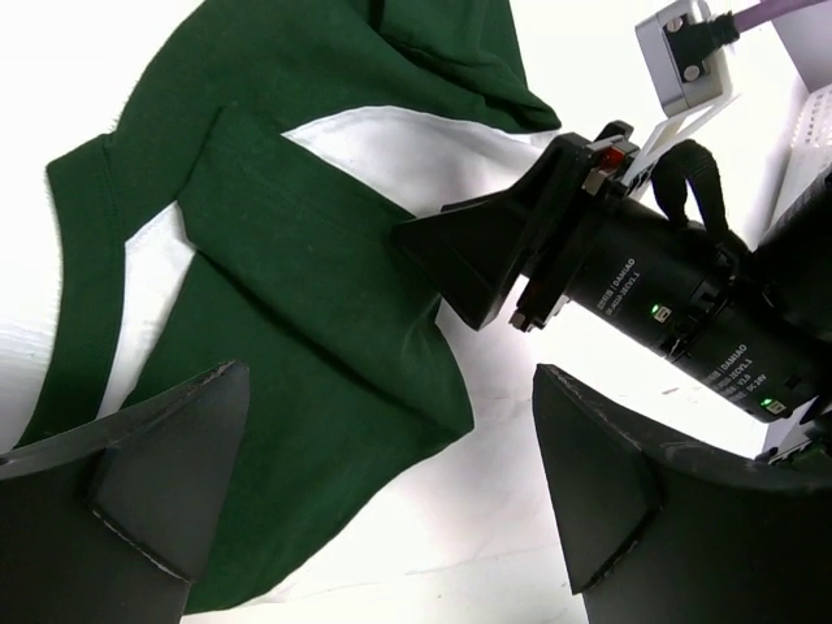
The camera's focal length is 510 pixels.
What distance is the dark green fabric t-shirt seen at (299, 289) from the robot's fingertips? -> 5.7 inches
